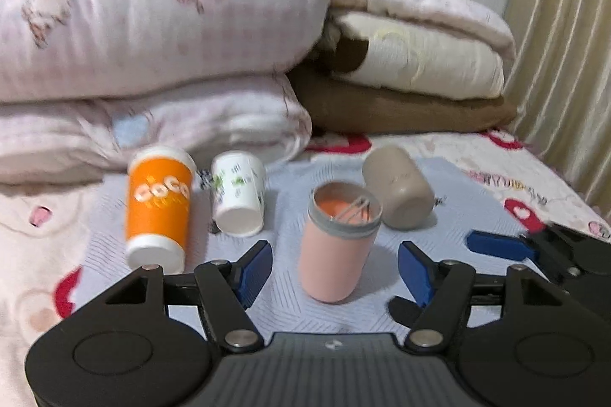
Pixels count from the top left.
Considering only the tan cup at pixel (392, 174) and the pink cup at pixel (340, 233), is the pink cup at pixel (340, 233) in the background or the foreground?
the foreground
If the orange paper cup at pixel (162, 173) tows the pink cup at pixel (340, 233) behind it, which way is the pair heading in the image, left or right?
left
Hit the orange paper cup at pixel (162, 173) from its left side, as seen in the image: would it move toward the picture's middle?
yes
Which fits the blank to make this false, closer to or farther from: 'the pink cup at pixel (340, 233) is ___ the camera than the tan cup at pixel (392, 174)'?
farther from
